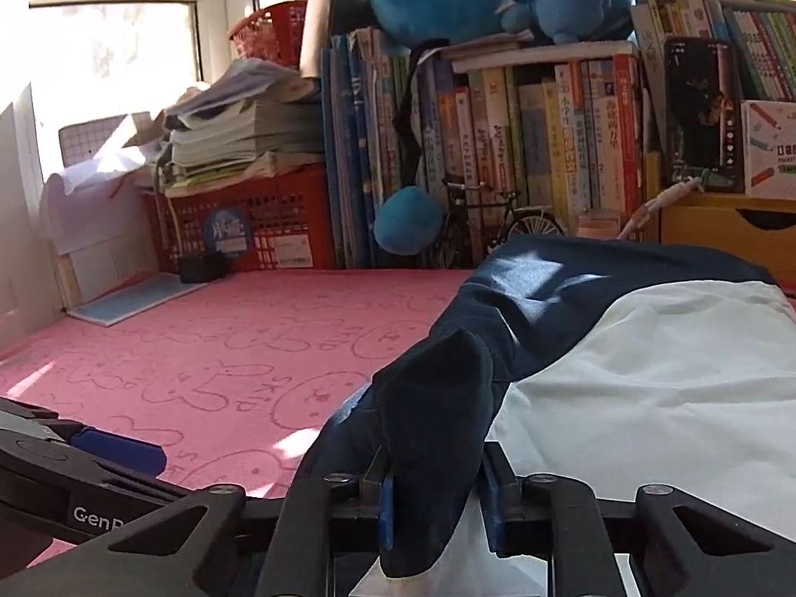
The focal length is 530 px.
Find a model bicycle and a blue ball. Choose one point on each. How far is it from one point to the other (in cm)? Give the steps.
Model bicycle: at (452, 233), depth: about 59.5 cm
Blue ball: at (409, 221), depth: about 56.0 cm
Difference in the image plane: about 4.7 cm
Depth difference = 59.5 - 56.0 = 3.5 cm
Straight-line distance = sqrt(difference in the image plane^2 + depth difference^2) = sqrt(4.7^2 + 3.5^2) = 5.9 cm
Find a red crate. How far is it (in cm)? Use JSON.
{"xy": [269, 224], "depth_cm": 66.0}
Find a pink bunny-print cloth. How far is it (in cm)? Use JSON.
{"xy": [234, 373], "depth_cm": 39.4}
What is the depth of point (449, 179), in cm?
58.9
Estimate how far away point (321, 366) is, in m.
0.392
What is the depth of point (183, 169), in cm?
67.0
